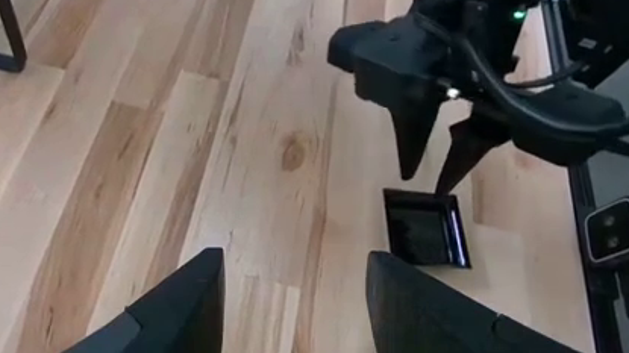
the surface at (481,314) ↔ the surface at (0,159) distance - 36.0 centimeters.
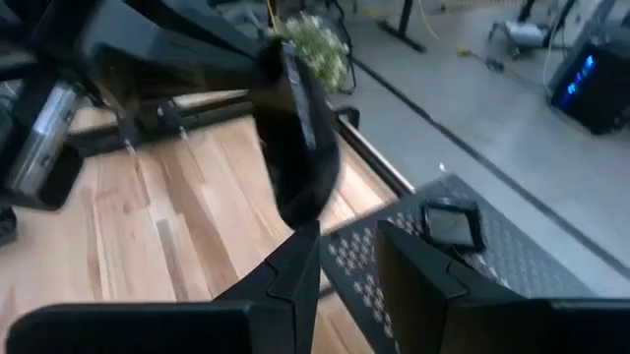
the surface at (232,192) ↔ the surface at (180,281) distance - 18.3 centimeters.
